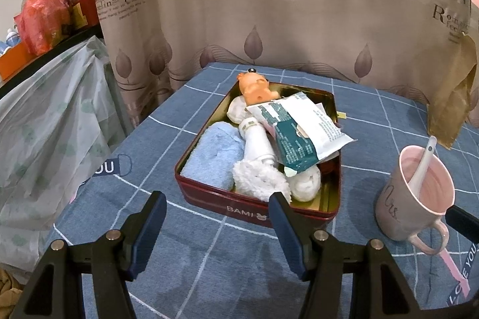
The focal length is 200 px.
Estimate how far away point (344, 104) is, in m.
0.348
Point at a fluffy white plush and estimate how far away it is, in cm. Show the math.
Location: (256, 179)
Opposite edges: (232, 171), (290, 189)
Span in pixels = sqrt((290 - 232)**2 + (189 - 171)**2) = 61 px
True span ~ 5.7 cm
Depth = focal length * true span / span in pixels = 200 * 5.7 / 61 = 18.7 cm
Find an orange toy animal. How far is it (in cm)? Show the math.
Location: (252, 83)
Opposite edges: (241, 93), (268, 81)
Span in pixels = sqrt((268 - 241)**2 + (93 - 81)**2) = 30 px
True span ~ 4.2 cm
Depth = focal length * true span / span in pixels = 200 * 4.2 / 30 = 28.0 cm
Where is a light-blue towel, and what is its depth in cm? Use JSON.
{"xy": [219, 147], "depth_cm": 25.5}
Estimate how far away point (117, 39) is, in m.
0.467
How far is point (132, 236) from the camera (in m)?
0.072
